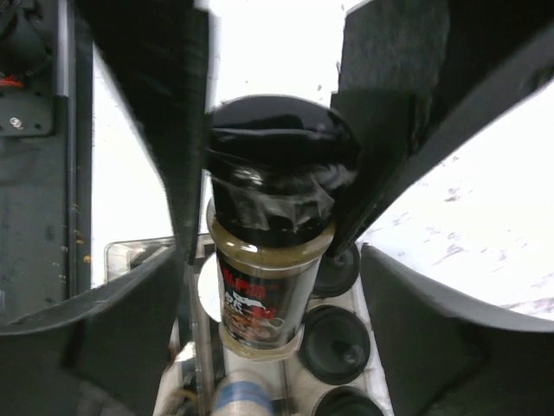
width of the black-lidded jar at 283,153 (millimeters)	37
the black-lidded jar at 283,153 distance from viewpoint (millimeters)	77
